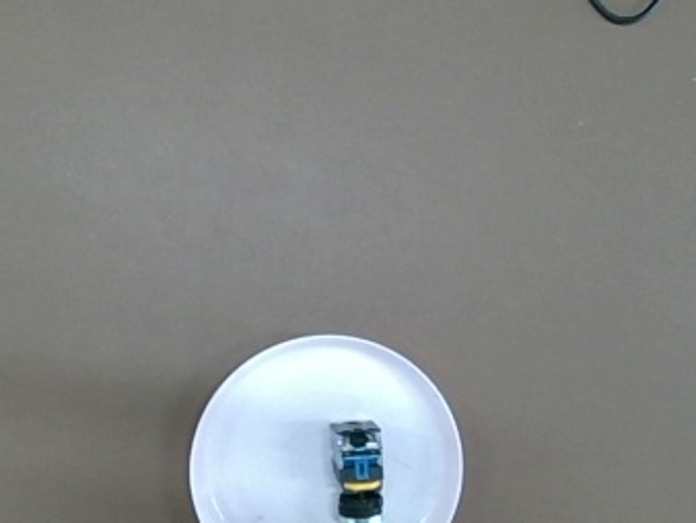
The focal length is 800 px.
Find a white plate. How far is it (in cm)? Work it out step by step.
Location: (264, 486)
Edges: (190, 469), (462, 469)
Apparent span = 462 − 190 = 272 px
Actual span ≈ 18.5 cm
Distance = focal length × actual span / apparent span = 800 × 18.5 / 272 = 54.4 cm
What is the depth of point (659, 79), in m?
0.536
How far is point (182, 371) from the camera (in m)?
0.549
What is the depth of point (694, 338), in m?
0.552
